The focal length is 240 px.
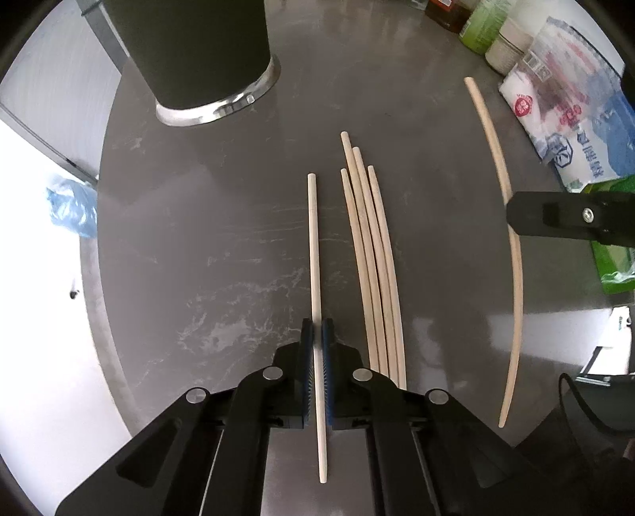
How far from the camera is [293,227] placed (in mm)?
140

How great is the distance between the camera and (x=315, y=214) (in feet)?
0.459

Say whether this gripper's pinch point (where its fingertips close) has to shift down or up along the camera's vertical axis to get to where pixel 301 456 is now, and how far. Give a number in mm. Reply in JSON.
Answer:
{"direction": "down", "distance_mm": 83}

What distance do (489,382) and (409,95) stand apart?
0.771 feet

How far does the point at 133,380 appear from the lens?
0.393ft

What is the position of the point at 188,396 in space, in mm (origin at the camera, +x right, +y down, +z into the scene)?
(-43, 43, 64)

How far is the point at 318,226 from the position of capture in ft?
0.461

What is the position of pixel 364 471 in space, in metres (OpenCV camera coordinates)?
(0.030, 0.134, 0.117)

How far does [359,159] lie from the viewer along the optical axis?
0.145 m

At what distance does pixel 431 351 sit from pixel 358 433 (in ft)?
0.219

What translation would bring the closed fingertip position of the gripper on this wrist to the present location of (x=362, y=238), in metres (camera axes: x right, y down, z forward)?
(0.025, -0.050, 0.007)

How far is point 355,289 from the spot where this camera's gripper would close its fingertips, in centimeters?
3.0

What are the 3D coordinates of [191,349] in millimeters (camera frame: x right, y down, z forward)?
(-76, 50, 126)

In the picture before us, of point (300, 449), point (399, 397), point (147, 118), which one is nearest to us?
point (399, 397)

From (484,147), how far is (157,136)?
278 millimetres

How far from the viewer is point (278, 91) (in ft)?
0.520

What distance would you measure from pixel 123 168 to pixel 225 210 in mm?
115

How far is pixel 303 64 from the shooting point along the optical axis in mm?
166

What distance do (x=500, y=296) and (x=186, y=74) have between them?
26.5 centimetres

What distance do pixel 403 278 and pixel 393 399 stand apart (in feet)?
0.274

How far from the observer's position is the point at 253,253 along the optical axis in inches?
5.39

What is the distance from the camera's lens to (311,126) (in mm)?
153

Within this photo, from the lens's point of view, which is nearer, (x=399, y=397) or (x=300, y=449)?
(x=399, y=397)

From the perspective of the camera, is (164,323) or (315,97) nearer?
(164,323)

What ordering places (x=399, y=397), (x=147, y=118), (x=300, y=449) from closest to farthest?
(x=399, y=397)
(x=300, y=449)
(x=147, y=118)

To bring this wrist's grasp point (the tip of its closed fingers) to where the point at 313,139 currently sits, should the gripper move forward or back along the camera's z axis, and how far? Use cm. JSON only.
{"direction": "forward", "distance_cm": 2.0}

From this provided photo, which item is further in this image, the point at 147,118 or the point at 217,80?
the point at 147,118
